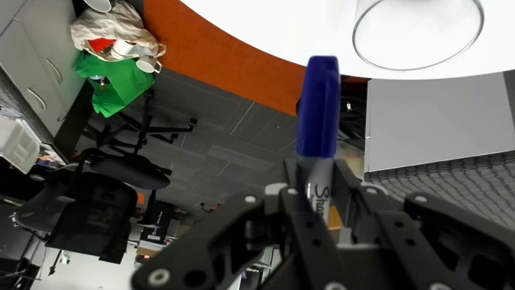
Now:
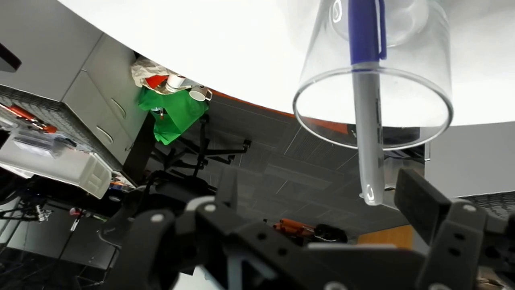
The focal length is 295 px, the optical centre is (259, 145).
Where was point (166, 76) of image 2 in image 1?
[113, 41]
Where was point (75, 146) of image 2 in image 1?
[0, 109]
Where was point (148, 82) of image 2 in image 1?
[91, 45]
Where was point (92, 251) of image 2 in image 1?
[4, 239]
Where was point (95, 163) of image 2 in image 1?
[22, 132]
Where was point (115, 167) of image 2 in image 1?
[45, 138]
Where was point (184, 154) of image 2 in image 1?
[121, 132]
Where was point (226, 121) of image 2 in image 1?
[173, 97]
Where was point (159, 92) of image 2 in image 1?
[103, 58]
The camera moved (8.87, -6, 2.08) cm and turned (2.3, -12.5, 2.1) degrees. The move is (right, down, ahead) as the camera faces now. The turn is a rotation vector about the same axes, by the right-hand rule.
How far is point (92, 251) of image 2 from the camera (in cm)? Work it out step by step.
Same point in image 1: (4, 239)
Lens distortion: small
Corrected for the turn = (4, 239) rotated by (-2.3, 12.5, -2.1) degrees = (101, 245)
Shift in x = 101 - 92 = 9 px, too small to triangulate
Depth ≈ 401.3 cm
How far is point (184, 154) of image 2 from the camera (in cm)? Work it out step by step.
Same point in image 1: (121, 132)
Lens distortion: small
Corrected for the turn = (121, 132) rotated by (-2.3, 12.5, -2.1) degrees = (193, 148)
Shift in x = 193 - 184 = 9 px, too small to triangulate
Depth ≈ 283.2 cm
